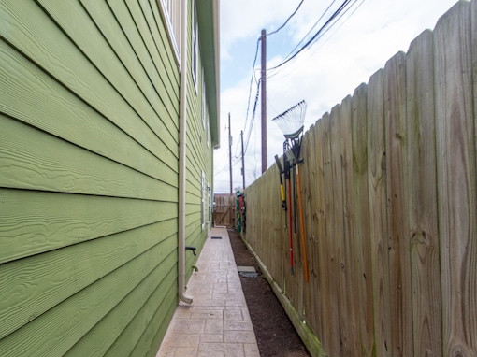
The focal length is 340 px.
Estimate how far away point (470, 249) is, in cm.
132.6
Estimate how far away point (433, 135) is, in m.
1.455
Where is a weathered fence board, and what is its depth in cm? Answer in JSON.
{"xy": [349, 248], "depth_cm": 209.6}
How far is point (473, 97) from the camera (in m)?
1.322
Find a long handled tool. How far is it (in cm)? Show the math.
Position in the image: (290, 162)
Endpoints: (290, 107), (307, 281)
Apparent span = sqrt((307 - 290)^2 + (281 - 107)^2) = 175 px
True span ≈ 160.9 cm
Depth = focal length * true span / apparent span = 340 * 160.9 / 175 = 312.6 cm
